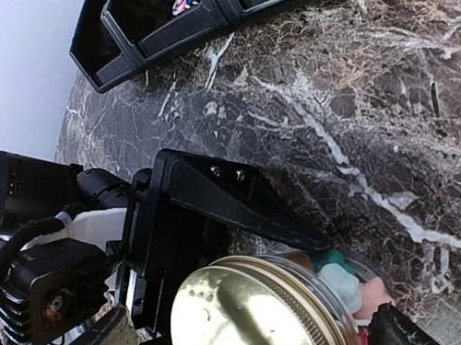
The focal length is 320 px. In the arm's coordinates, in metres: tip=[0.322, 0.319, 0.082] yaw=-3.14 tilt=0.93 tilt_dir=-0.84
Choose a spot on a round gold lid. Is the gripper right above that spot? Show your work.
Round gold lid: at (244, 329)
Where the gripper would land: (257, 323)
Offset right in the picture ~ -0.006 m
Offset up in the picture ~ -0.003 m
Picture right, in the arm's axes = (cos(yaw), sin(yaw)) = (cos(-3.14), sin(-3.14)) = (-1.000, -0.002)
Picture up, in the arm's axes = (-sin(yaw), cos(yaw)) = (0.002, -1.000)
Move = offset right * picture right + offset up * picture up = -0.006 * (-1.000, -0.002) + (-0.003) * (0.002, -1.000) = (0.006, 0.003) m
Target = tip + move = (0.322, 0.319) + (0.006, 0.003) = (0.328, 0.322) m
Length of the move = sqrt(0.006**2 + 0.003**2) = 0.007 m
Lined up (within 0.02 m)? 0.007 < 0.02, so yes
